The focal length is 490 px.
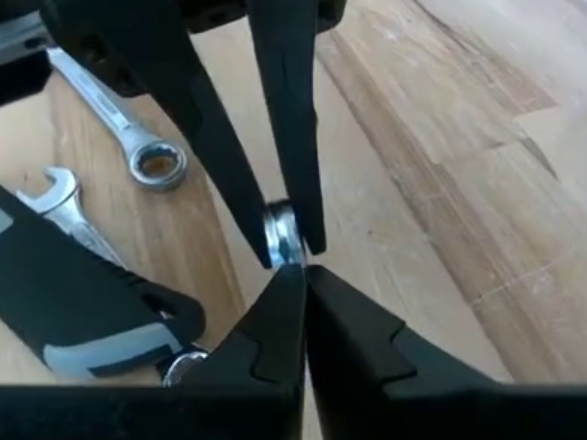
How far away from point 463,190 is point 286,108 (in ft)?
0.320

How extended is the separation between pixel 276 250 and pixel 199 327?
0.039 m

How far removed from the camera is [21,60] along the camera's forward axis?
0.147 m

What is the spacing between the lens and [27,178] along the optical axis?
0.642ft

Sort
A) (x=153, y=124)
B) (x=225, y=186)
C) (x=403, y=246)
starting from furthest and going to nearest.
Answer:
1. (x=153, y=124)
2. (x=403, y=246)
3. (x=225, y=186)

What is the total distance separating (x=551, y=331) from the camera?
15.3 centimetres

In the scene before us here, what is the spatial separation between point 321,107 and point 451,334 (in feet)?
0.370

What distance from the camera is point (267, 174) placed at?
0.194 m

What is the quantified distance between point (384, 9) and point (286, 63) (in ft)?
0.570

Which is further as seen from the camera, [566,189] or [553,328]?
[566,189]

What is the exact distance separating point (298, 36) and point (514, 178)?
0.115m

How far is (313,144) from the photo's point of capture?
118 millimetres

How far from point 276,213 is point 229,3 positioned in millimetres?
73

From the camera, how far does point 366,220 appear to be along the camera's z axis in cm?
18.0

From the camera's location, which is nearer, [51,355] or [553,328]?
[51,355]

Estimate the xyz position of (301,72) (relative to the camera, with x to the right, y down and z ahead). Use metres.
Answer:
(0.002, -0.035, 0.116)

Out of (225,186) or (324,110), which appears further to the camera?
(324,110)

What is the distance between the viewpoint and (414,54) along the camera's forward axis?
0.238m

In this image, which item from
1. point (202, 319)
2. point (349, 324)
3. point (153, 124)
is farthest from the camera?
point (153, 124)

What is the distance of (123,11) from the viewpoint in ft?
0.347

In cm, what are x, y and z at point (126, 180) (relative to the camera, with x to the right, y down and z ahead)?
(-6.9, -1.6, 19.4)

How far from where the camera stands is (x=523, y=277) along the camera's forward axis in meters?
0.164

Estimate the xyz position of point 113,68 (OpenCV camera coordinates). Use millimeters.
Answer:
(-48, -41, 125)
